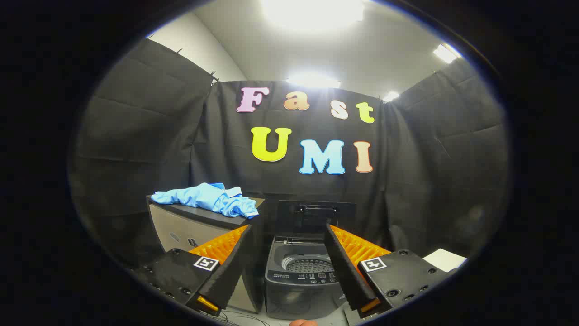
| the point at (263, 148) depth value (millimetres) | 1134 |
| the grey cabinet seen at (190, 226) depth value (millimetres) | 305 |
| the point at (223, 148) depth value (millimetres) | 1028 |
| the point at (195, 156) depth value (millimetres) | 929 |
